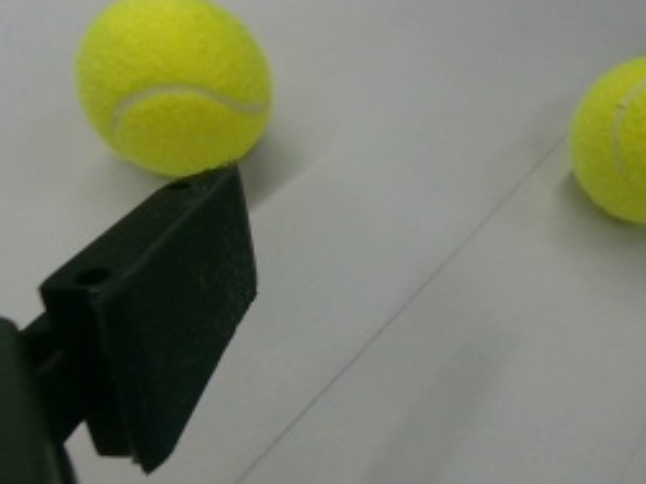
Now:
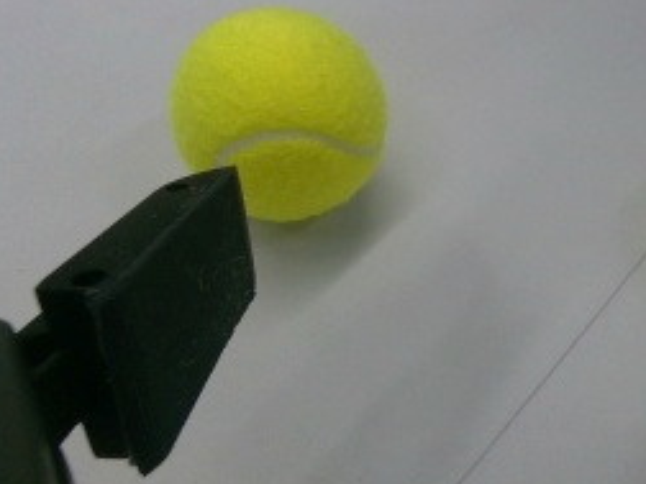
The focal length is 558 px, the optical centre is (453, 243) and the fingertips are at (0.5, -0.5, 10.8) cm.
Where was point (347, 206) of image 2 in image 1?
[241, 161]
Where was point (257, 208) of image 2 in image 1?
[155, 159]
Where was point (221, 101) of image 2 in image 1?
[116, 61]
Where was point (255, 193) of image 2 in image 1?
[151, 142]
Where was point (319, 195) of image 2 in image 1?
[208, 146]
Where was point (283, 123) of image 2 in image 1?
[170, 78]
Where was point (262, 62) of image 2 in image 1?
[151, 29]
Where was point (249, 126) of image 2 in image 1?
[141, 81]
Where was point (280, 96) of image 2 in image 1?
[166, 56]
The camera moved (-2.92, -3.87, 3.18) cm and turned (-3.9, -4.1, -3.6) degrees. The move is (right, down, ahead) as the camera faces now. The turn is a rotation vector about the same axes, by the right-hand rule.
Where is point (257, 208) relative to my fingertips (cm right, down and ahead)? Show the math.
Same point in image 1: (155, 159)
Lens distortion: small
With the camera's turn undone = (155, 159) rotated by (3.9, 4.1, 3.6) degrees = (208, 106)
Parallax in y = 106 - 208 = -102 px
Pixels from centre = 106 - 243 = -137 px
Depth = (focal length * move down - pixels from centre * move ahead) / parallax = (558 * (-3.87) - (-137) * 3.18) / (-102) = (-2159.46 - (-435.66)) / (-102) = -1723.8 / (-102) = 16.9 cm
Right of the camera = (x - centre x) * depth / focal length = (257 - 453) * 16.9 / 558 = -5.9 cm
Down from the camera = (y - centre y) * depth / focal length = (208 - 243) * 16.9 / 558 = -1.1 cm
From the fingertips = (right, down, depth) - fingertips = (-5.9, -1.1, 16.9) - (0.5, -0.5, 10.8) = (-6.4, -0.6, 6.1) cm
Would closing now pinch that exact spot? no
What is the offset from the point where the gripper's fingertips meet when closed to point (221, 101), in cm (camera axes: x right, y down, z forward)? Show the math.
Same point in image 1: (116, 61)
Lens distortion: small
With the camera's turn undone = (116, 61) rotated by (3.9, 4.1, 3.6) degrees = (173, 7)
Parallax in y = 7 - 101 = -94 px
Pixels from centre = 7 - 243 = -236 px
Depth = (focal length * move down - pixels from centre * move ahead) / parallax = (558 * (-3.87) - (-236) * 3.18) / (-94) = (-2159.46 - (-750.48)) / (-94) = -1408.98 / (-94) = 15.0 cm
Right of the camera = (x - centre x) * depth / focal length = (221 - 453) * 15.0 / 558 = -6.2 cm
Down from the camera = (y - centre y) * depth / focal length = (101 - 243) * 15.0 / 558 = -3.8 cm
From the fingertips = (right, down, depth) - fingertips = (-6.2, -3.8, 15.0) - (0.5, -0.5, 10.8) = (-6.7, -3.3, 4.2) cm
Would closing now pinch that exact spot? no
